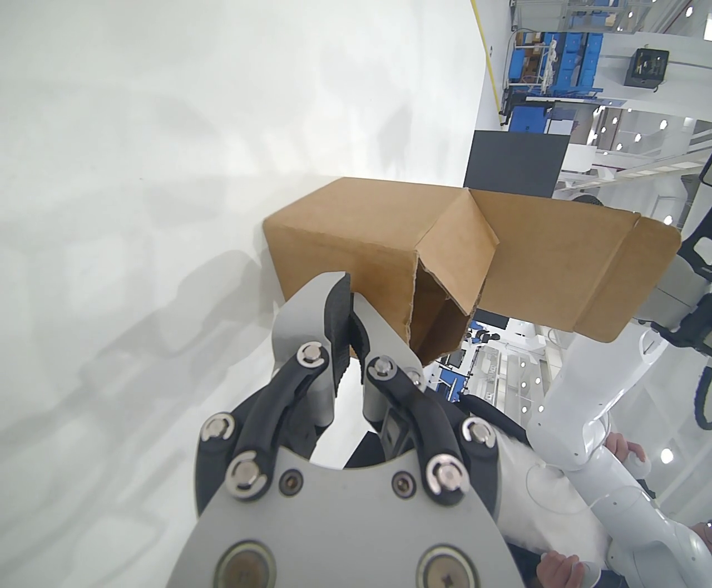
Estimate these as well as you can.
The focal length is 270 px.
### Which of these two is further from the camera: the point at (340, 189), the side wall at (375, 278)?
The point at (340, 189) sits farther back.

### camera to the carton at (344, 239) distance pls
Its depth is about 10.9 cm.

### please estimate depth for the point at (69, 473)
Approximately 8.0 cm.

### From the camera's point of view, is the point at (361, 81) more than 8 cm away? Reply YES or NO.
YES.

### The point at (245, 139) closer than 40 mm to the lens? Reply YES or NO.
NO.

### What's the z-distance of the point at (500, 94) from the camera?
Around 491.4 cm.

